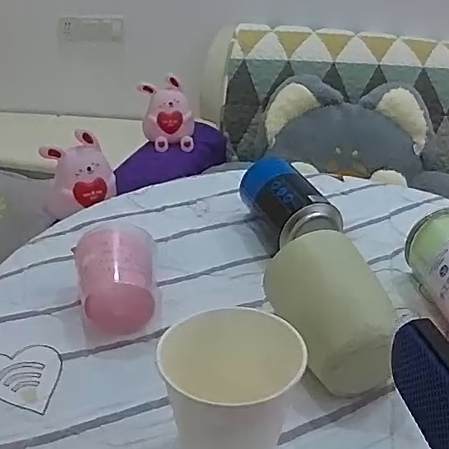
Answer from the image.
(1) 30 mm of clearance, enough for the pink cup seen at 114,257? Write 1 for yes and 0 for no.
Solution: 0
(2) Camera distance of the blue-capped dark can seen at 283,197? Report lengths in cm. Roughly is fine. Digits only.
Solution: 45
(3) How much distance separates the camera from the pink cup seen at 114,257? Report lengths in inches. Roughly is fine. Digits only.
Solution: 15
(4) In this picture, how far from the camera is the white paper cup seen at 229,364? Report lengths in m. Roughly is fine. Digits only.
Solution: 0.27
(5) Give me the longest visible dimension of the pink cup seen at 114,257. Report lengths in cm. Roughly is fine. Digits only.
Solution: 8
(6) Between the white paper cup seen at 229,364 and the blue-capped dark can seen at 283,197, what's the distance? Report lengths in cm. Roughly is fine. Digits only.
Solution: 21
